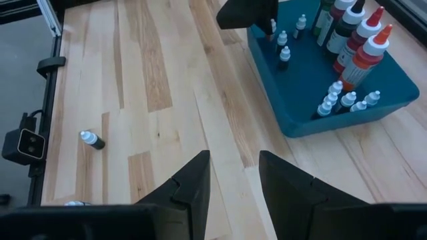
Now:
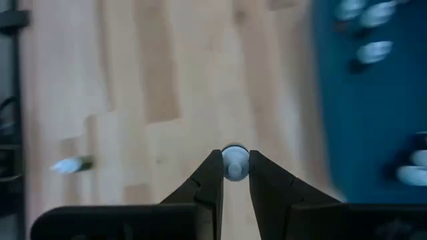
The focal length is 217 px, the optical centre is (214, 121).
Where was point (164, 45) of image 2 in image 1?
[160, 67]
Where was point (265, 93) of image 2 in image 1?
[228, 86]
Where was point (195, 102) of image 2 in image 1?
[182, 96]
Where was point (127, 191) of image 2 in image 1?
[130, 160]
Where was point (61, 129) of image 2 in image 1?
[80, 124]
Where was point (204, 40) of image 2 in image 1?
[186, 62]
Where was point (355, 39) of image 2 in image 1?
[276, 54]
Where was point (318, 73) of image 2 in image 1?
[258, 72]
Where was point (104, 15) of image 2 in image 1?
[119, 55]
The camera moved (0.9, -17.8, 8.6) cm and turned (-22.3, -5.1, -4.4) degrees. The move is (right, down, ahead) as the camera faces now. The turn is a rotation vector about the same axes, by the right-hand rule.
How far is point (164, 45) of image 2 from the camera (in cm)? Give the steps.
In image 1: (160, 67)
Lens distortion: small
With the camera's turn undone = (160, 67) rotated by (22.3, 5.1, 4.4) degrees = (180, -40)
Parallax in y = -40 − 45 = -85 px
Pixels from centre = -40 − 121 = -161 px
Depth = (focal length × move down − pixels from centre × move ahead) ÷ parallax = (217 × (-17.8) − (-161) × 8.6) ÷ (-85) = (-3862.6 − (-1384.6)) ÷ (-85) = -2478 ÷ (-85) = 29.2 cm
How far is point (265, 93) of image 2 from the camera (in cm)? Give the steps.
In image 1: (228, 86)
Lens distortion: small
With the camera's turn undone = (228, 86) rotated by (22.3, 5.1, 4.4) degrees = (258, -10)
Parallax in y = -10 − 93 = -103 px
Pixels from centre = -10 − 121 = -131 px
Depth = (focal length × move down − pixels from centre × move ahead) ÷ parallax = (217 × (-17.8) − (-131) × 8.6) ÷ (-103) = (-3862.6 − (-1126.6)) ÷ (-103) = -2736 ÷ (-103) = 26.6 cm
